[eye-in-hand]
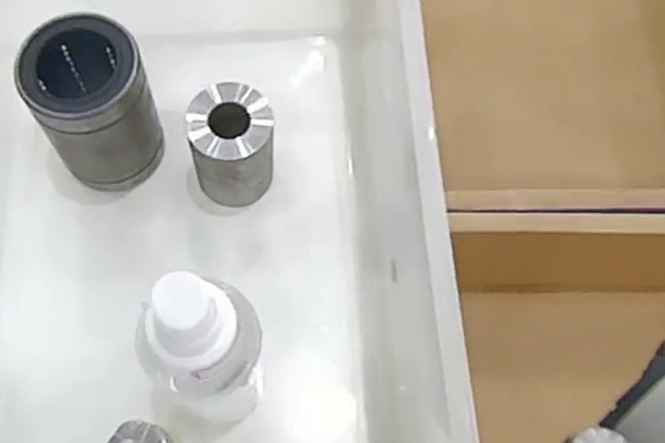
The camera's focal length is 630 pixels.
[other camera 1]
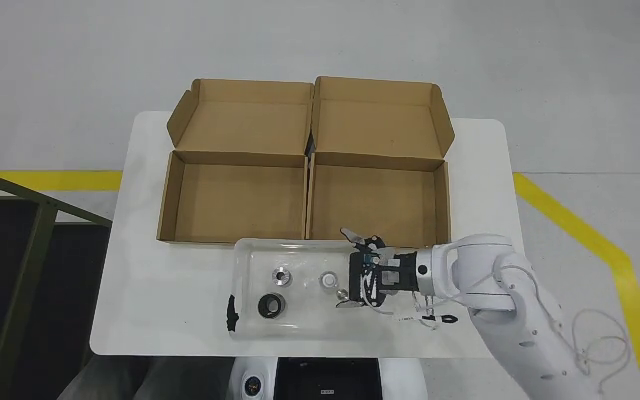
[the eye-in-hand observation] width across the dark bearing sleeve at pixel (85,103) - 1.9 inches.
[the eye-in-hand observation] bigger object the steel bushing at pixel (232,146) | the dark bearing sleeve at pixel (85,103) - The dark bearing sleeve.
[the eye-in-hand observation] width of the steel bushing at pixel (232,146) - 1.4 inches.
